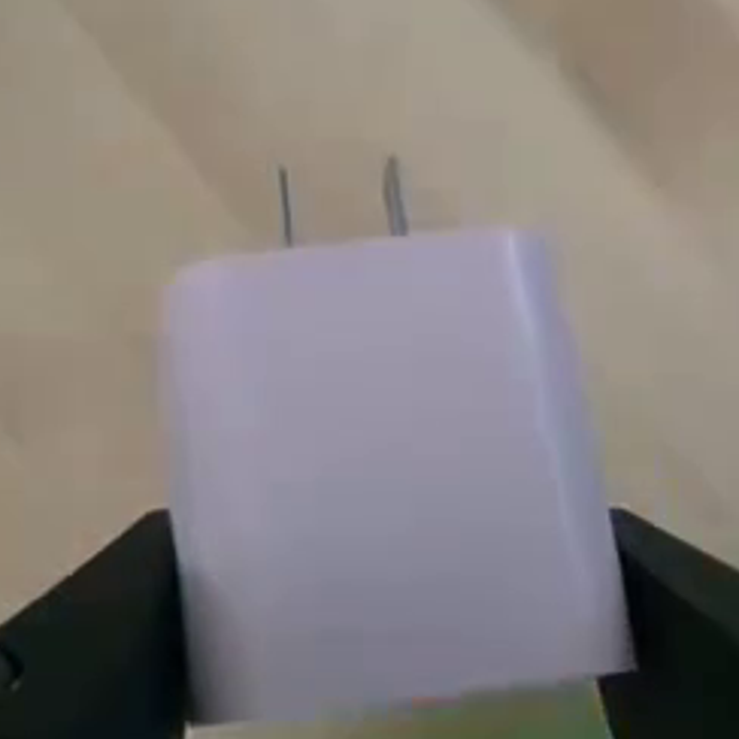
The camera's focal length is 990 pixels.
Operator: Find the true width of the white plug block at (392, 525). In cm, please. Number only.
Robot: 4.0
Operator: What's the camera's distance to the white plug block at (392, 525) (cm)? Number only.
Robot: 8.7
